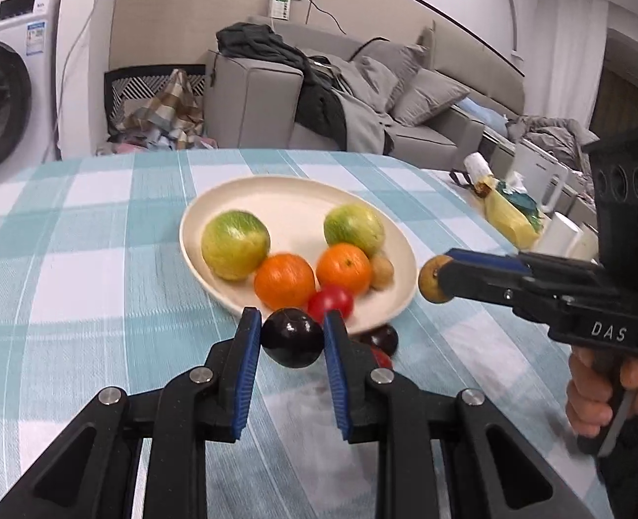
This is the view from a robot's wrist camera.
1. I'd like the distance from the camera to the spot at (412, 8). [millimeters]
About 1436 millimeters.
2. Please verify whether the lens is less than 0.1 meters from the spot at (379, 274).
nope
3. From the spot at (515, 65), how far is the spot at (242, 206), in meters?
Best guess: 3.613 meters.
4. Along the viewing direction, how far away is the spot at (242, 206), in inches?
Looks like 11.1 inches.
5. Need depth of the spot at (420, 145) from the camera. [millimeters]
Approximately 1249 millimeters.
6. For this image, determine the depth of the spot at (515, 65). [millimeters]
I'd estimate 2273 millimeters.
